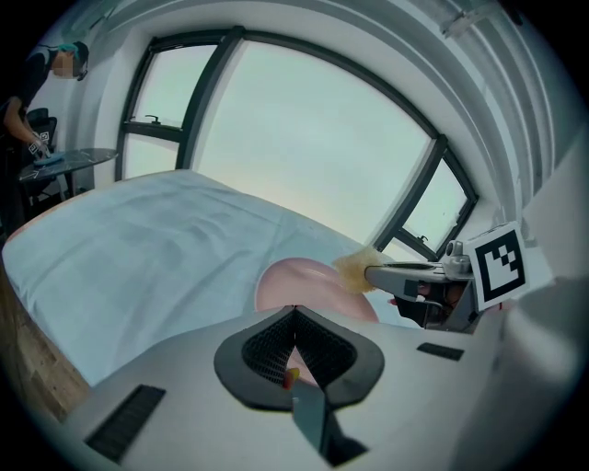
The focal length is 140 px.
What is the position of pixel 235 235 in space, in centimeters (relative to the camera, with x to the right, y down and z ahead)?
(-14.6, 0.0, 32.6)

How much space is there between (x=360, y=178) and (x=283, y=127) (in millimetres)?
629

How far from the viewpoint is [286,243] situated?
404 millimetres

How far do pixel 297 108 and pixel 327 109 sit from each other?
0.191m

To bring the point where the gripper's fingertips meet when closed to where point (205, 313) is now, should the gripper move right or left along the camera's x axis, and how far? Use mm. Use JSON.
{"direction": "left", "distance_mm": 128}

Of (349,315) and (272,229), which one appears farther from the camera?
(272,229)

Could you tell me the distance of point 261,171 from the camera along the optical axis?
2.958ft

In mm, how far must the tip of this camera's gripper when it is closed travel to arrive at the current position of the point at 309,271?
215

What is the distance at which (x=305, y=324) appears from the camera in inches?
3.39

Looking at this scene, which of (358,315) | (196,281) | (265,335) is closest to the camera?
(265,335)

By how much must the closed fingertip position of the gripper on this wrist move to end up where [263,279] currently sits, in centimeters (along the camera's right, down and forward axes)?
(-5.9, 1.8, 10.9)

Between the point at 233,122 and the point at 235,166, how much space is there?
30.6 centimetres

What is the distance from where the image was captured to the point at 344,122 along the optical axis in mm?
735

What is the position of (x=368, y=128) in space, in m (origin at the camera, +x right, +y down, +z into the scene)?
(0.504, -0.736, 0.738)

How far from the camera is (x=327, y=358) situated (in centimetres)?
6.4

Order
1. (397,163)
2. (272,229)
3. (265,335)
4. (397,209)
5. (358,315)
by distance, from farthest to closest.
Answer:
(397,209) → (397,163) → (272,229) → (358,315) → (265,335)

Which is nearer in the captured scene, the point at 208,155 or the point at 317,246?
the point at 317,246

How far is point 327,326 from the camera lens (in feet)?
0.231

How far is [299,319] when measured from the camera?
9.2 centimetres

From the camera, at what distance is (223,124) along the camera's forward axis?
743mm

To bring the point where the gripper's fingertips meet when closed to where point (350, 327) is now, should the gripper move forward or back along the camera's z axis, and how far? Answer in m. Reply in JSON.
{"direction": "back", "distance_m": 0.044}

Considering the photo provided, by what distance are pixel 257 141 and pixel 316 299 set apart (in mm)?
982

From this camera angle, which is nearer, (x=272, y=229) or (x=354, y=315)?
(x=354, y=315)

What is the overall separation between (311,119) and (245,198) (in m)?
0.692

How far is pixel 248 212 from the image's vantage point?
0.474 meters

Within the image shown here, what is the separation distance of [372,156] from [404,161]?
0.288 m

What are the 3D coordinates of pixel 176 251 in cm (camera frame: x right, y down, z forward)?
(-21.2, 2.8, 20.4)
